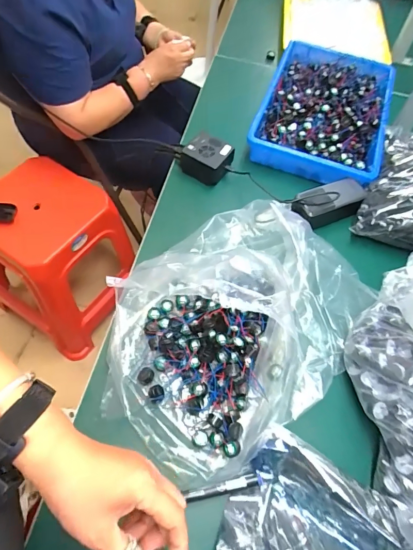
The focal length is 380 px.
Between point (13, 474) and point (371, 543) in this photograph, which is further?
point (371, 543)

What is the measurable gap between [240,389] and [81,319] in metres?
0.774

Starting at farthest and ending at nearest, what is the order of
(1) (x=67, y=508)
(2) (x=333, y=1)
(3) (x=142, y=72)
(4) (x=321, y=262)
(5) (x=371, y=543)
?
(2) (x=333, y=1) → (3) (x=142, y=72) → (4) (x=321, y=262) → (5) (x=371, y=543) → (1) (x=67, y=508)

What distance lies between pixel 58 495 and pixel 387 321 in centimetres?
44.5

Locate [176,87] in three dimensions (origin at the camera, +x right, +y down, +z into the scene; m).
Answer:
(-0.096, -0.594, 1.215)

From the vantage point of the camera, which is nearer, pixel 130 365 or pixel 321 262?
pixel 130 365

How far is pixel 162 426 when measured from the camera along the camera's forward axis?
494 mm

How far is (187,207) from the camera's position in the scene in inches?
29.96

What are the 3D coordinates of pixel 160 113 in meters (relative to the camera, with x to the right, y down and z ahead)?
(-0.153, -0.537, 1.271)

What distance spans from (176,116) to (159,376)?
101.1 cm

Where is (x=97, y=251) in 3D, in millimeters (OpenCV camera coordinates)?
(-414, -91, 1453)

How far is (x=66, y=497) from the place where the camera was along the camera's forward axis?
282mm

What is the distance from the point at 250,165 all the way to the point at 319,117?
17.8 centimetres

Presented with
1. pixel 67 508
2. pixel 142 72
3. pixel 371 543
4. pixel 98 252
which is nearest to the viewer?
pixel 67 508

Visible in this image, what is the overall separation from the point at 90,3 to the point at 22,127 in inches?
14.62

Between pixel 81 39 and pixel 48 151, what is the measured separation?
35.8cm

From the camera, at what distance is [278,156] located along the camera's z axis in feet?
2.380

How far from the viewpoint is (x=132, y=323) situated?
0.551 meters

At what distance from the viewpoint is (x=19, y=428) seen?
28.3 cm

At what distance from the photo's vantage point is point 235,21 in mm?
1283

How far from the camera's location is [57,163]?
109.8cm

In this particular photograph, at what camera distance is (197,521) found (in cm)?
44.8

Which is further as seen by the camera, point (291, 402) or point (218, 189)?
point (218, 189)
